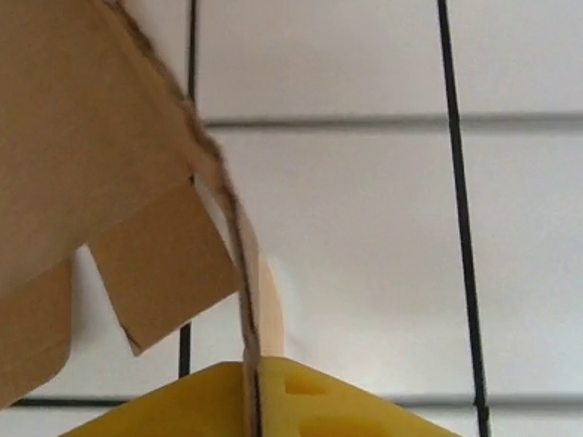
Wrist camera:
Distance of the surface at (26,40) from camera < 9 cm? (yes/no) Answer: No.
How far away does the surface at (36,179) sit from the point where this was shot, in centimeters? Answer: 20.3
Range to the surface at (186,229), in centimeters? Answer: 20.5
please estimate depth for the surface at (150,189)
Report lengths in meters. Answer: 0.209
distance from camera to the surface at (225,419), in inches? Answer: 2.9
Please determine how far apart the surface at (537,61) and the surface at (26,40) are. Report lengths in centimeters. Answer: 19.7
